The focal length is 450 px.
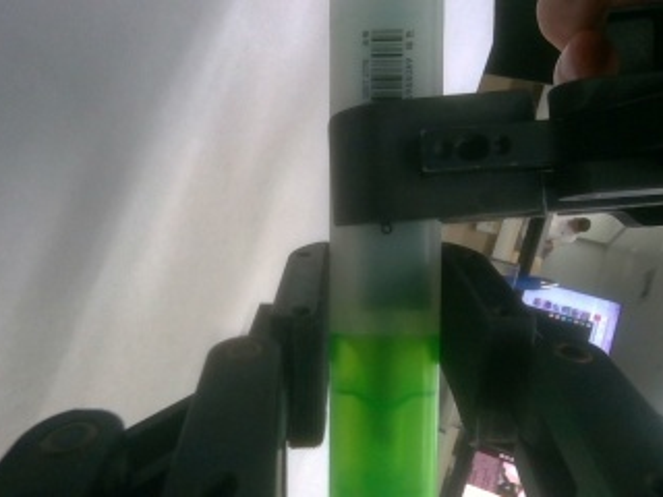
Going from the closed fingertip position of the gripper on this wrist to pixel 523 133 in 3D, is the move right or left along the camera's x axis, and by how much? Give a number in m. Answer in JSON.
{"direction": "right", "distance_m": 0.017}

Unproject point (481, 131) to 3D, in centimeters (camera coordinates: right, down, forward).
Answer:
(2.3, -1.8, 6.8)

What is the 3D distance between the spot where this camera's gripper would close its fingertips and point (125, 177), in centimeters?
6.9

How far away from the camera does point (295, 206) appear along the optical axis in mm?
205

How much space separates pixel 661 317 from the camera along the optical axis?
334.6 centimetres

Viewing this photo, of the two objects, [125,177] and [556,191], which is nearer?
[556,191]

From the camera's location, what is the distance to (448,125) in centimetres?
7.0

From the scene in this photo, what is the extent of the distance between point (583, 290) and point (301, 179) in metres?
4.22

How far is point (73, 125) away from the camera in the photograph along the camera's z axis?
0.329 feet

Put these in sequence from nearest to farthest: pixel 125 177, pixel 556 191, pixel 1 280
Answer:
pixel 556 191 < pixel 1 280 < pixel 125 177

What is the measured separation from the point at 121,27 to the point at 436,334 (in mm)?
98

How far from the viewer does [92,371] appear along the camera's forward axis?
123 millimetres

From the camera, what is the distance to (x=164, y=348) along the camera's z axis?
0.15 m

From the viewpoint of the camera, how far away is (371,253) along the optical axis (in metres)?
0.08

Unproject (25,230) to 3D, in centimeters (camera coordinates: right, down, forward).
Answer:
(-6.5, -0.4, 9.7)

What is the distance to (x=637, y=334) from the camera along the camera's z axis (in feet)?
11.56

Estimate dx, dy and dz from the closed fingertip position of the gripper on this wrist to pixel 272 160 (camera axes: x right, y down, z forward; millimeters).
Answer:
(-35, -41, 66)

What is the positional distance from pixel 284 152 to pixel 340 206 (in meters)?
0.11

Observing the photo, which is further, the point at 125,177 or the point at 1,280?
the point at 125,177

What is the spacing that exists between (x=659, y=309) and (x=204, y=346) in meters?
4.15

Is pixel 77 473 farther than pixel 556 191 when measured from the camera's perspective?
No

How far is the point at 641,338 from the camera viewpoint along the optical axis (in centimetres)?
346.6

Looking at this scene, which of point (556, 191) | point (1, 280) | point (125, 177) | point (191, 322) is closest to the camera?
point (556, 191)

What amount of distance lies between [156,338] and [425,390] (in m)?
0.10

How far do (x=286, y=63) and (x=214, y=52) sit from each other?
41 millimetres

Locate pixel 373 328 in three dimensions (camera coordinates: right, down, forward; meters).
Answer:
(0.007, 0.014, 0.078)

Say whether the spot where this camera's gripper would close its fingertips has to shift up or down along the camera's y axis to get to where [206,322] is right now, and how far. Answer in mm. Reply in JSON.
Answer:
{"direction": "down", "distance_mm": 20}
